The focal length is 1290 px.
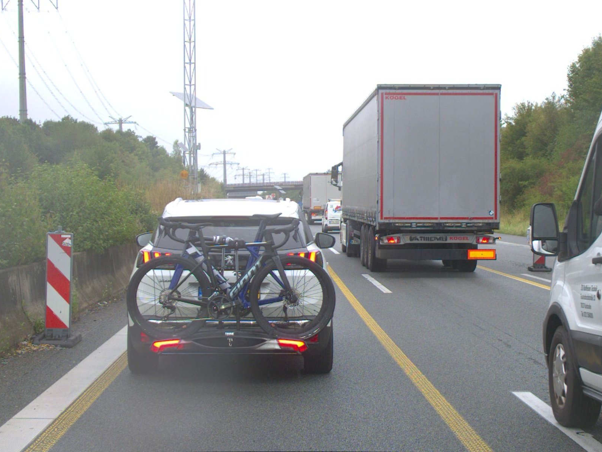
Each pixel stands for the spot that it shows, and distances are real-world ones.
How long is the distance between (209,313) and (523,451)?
3268 millimetres

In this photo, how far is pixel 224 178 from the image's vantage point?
214 feet

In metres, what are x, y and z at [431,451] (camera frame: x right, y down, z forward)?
(0.81, 1.38, 7.97)

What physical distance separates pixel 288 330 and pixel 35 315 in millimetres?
4784

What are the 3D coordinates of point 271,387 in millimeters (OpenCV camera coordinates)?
(-232, 1279, 10279)

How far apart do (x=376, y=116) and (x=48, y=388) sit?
20.8 meters

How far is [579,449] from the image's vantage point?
8109 mm

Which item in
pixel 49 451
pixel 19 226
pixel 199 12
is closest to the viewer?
pixel 49 451

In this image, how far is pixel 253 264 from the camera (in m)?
10.5

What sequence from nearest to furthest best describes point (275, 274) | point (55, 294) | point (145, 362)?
point (275, 274) → point (145, 362) → point (55, 294)

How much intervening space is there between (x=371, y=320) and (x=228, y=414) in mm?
7728

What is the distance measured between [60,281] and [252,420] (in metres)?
4.89

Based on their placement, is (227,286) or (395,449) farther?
(227,286)

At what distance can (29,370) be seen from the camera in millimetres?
11830

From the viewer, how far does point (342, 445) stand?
8.15m

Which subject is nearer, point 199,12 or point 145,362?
point 145,362

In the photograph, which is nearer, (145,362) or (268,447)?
(268,447)

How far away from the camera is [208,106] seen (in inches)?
2398

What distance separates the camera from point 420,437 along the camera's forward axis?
849 cm

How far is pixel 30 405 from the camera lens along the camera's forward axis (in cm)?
972

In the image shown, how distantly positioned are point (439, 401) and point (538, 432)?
1.48m

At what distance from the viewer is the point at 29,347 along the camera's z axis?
1311cm

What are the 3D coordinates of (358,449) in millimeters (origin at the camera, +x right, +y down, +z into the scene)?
(355, 1374, 7997)
